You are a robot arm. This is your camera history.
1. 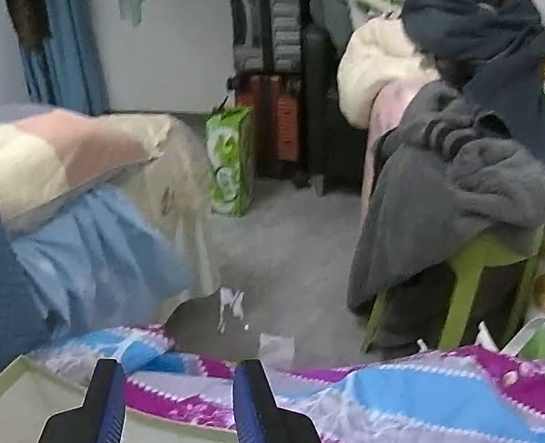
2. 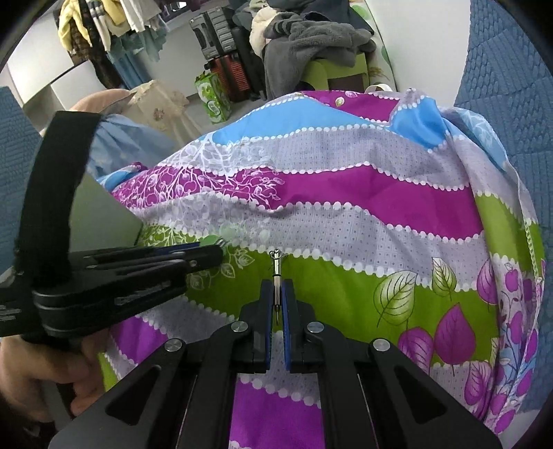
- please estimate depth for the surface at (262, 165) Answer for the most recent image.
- Approximately 23.2 cm
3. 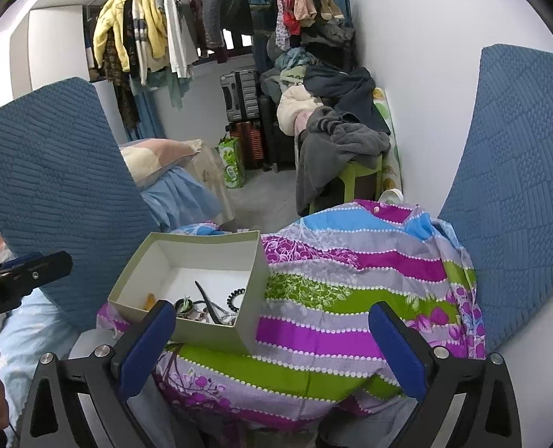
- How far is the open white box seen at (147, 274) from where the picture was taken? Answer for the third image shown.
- Approximately 41.2 cm
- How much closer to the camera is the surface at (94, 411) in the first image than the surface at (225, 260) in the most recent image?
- 35.6 cm
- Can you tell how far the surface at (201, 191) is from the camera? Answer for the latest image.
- Approximately 78.0 cm
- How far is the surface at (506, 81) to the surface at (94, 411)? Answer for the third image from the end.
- Approximately 108.0 cm
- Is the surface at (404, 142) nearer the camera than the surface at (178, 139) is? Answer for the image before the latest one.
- Yep
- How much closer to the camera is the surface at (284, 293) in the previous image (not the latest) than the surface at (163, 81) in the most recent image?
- 141.9 cm
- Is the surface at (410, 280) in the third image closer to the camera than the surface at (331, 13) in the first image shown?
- Yep
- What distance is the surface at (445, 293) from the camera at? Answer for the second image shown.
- Approximately 12.4 cm
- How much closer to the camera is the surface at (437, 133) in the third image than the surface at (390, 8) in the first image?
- 75.3 cm
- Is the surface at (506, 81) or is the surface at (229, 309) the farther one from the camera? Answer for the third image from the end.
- The surface at (229, 309)
